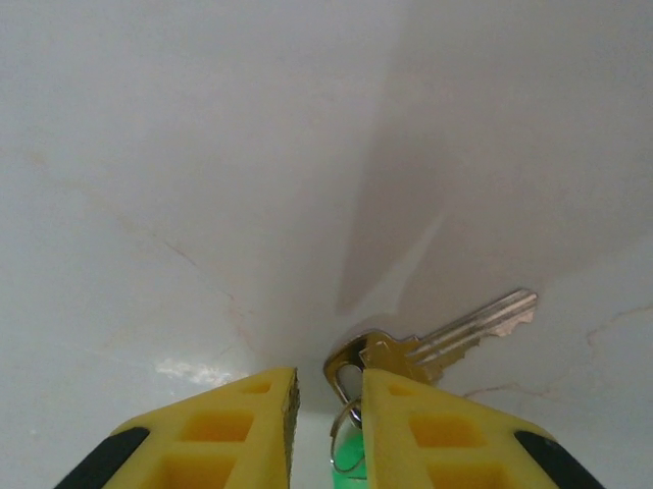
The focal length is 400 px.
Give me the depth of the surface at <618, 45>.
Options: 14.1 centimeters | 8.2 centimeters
8.2 centimeters
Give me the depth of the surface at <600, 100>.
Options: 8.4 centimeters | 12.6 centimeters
8.4 centimeters
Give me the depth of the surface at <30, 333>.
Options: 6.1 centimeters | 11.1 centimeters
11.1 centimeters
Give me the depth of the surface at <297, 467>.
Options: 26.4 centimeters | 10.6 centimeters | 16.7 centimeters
10.6 centimeters
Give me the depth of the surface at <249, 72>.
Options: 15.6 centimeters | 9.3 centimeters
9.3 centimeters
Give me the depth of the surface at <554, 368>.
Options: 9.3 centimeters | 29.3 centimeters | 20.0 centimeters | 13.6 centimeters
9.3 centimeters
